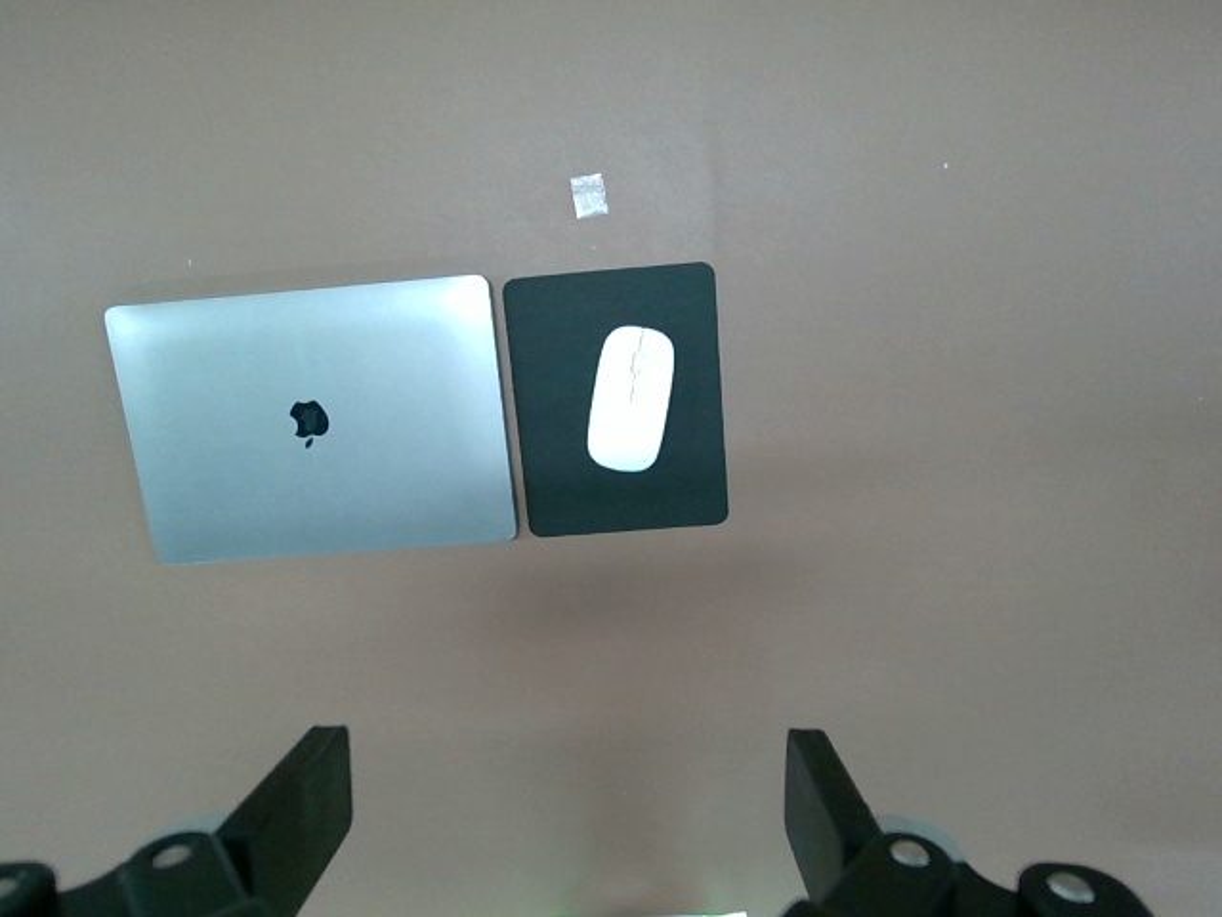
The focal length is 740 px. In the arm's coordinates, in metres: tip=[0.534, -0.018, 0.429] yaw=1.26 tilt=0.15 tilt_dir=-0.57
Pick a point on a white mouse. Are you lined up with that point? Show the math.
White mouse: at (631, 402)
Where the gripper would land: (624, 418)
Offset right in the image ≈ 0.005 m
Offset up in the image ≈ 0.013 m
Image right, in the arm's axes = (cos(yaw), sin(yaw)) = (cos(1.26), sin(1.26)) = (0.306, 0.952)
Image up, in the arm's axes = (-sin(yaw), cos(yaw)) = (-0.952, 0.306)
Move = offset right × image right + offset up × image up = 0.005 × (0.306, 0.952) + 0.013 × (-0.952, 0.306) = (-0.011, 0.009) m
New position = tip + move = (0.534, -0.018) + (-0.011, 0.009) = (0.523, -0.009) m
Distance to move = √((-0.011)² + 0.009²) = 0.014 m
Lined up (within 0.02 m)? 0.014 < 0.02, so yes
